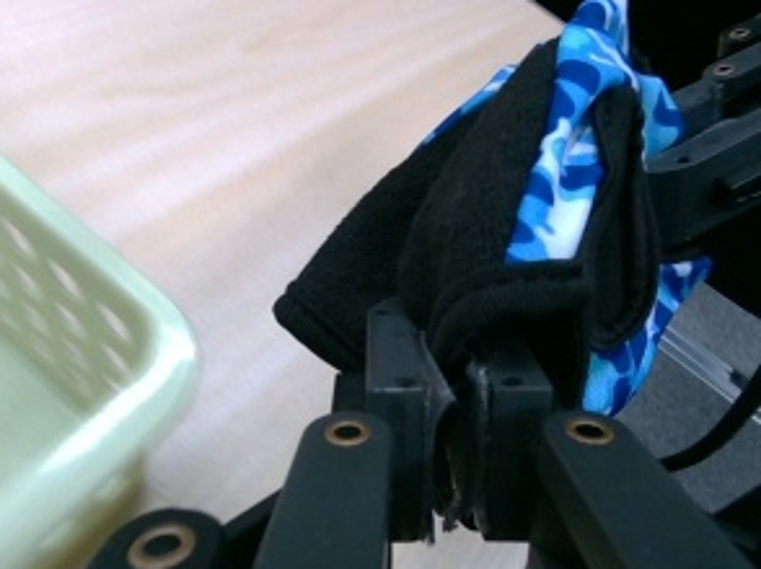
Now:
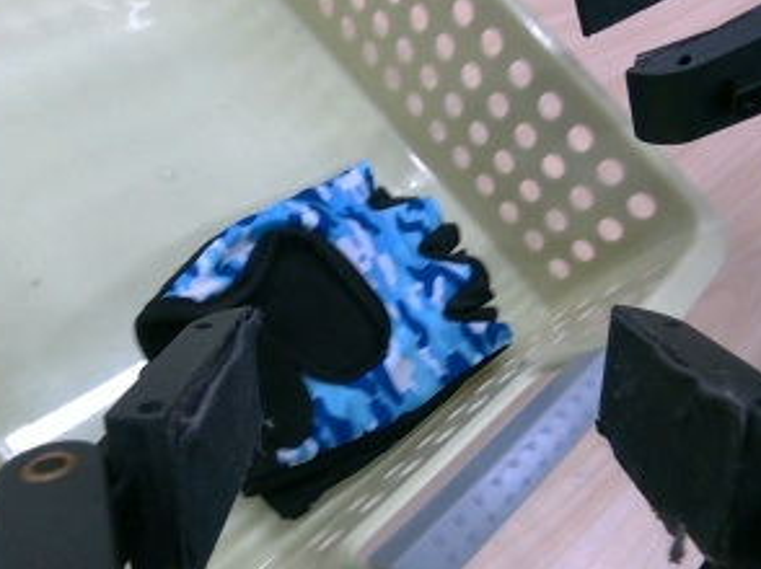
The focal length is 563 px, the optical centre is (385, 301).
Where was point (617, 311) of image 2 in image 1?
moved
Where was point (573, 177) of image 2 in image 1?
[47, 293]
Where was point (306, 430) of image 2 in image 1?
out of view
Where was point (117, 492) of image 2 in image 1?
on the gripper
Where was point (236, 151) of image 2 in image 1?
out of view
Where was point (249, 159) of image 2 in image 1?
out of view
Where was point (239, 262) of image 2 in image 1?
out of view
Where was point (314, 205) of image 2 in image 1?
out of view
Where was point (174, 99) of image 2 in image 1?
out of view
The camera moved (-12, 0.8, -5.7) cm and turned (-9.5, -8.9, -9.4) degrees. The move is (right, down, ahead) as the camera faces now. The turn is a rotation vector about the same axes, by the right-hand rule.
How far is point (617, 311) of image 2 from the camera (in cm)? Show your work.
Match in image 1: it moved, so can't triangulate
Estimated depth ~ 9.5 cm
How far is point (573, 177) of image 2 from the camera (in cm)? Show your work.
Match in image 1: (47, 293)
Lens distortion: small
Without the rotation = (47, 293) rotated by (9.5, 8.9, 9.4) degrees = (163, 157)
Disparity in x = 163 - 573 = -410 px
Pixels from centre = 163 - 385 = -222 px
Depth = (focal length * move right - pixels from centre * move ahead) / disparity = (563 * (-12) - (-222) * (-5.7)) / (-410) = (-6756 - 1265.4) / (-410) = -8021.4 / (-410) = 19.6 cm
